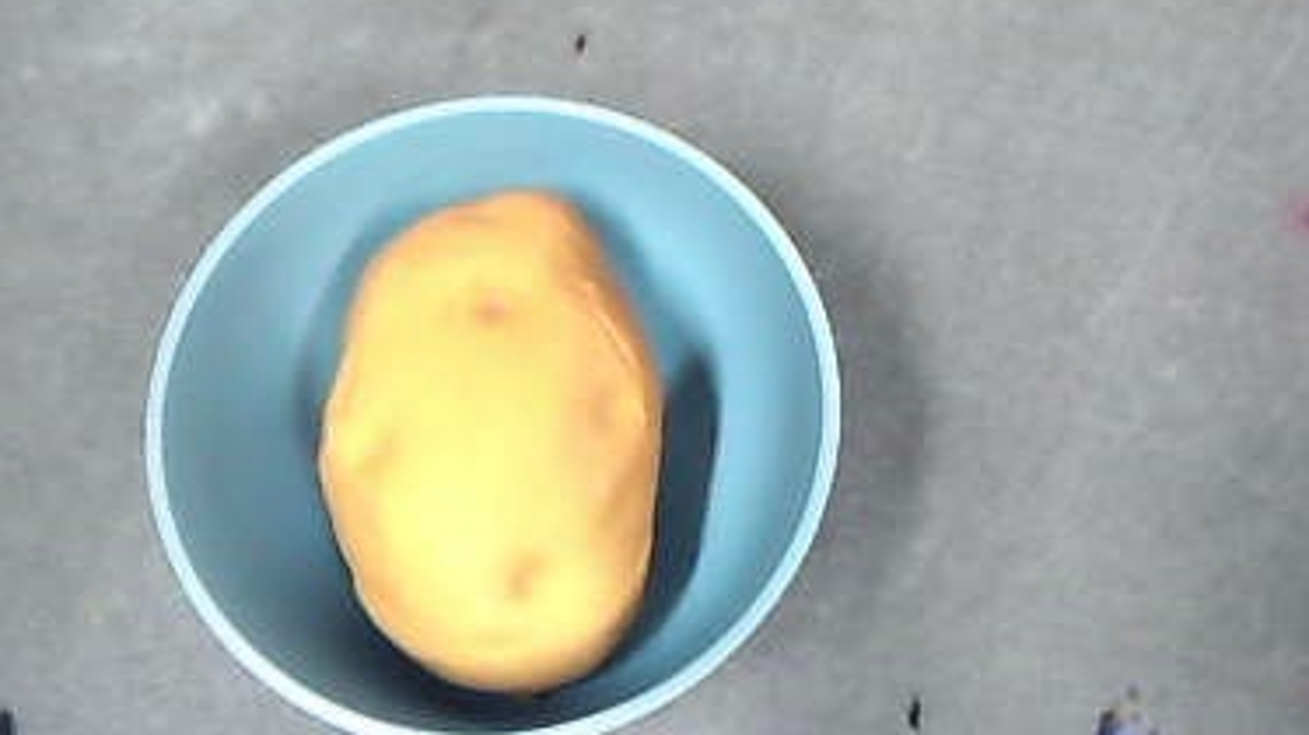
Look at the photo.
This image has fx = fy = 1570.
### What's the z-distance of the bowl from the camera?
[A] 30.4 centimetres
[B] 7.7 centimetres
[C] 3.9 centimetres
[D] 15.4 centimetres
A

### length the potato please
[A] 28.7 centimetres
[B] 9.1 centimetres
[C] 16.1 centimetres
B

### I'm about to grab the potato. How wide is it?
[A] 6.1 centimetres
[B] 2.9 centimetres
A

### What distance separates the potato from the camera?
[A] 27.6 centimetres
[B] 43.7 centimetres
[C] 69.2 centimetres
A

